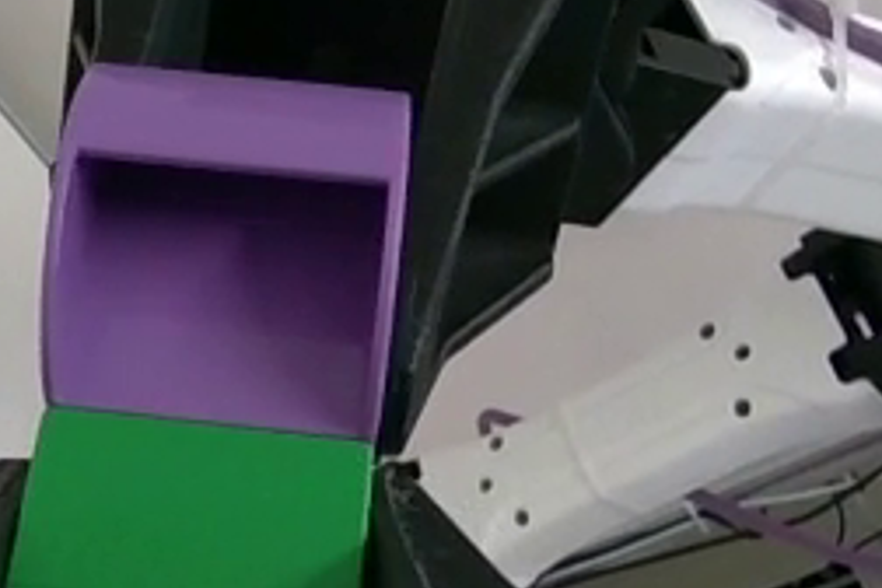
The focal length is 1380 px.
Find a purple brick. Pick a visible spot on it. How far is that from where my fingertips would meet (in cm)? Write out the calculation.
Where the fingertips would meet: at (189, 502), depth: about 14.9 cm
Purple brick: at (225, 211), depth: about 13.7 cm
Ahead = object depth - fingertip depth = 13.7 - 14.9 = -1.2 cm
Right of the fingertips: about 0.4 cm
Down from the fingertips: about -3.0 cm
Total distance = sqrt(ahead^2 + right^2 + down^2) = sqrt((-1.2)^2 + 0.4^2 + (-3.0)^2) = 3.3 cm
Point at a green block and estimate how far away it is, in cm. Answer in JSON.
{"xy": [187, 554], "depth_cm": 12.5}
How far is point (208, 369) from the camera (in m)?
0.133
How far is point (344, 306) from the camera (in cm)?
13.4
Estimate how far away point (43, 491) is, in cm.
12.9
